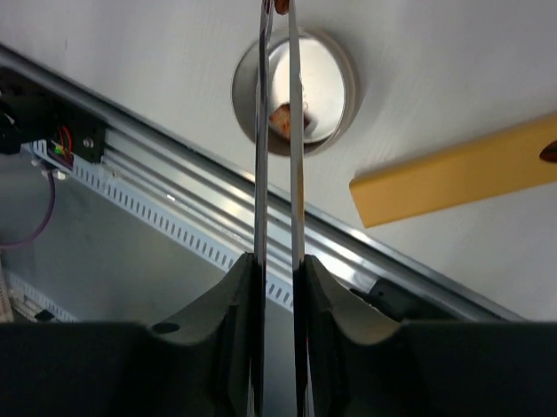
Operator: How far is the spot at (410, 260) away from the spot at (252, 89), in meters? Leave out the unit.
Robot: 0.247
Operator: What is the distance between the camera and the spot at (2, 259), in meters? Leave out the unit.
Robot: 0.747
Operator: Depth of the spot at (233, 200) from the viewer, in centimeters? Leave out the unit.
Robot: 44.1
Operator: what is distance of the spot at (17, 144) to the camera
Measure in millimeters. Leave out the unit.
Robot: 452
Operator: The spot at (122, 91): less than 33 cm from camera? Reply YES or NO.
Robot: NO.
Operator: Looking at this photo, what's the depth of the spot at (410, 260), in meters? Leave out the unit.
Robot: 0.381
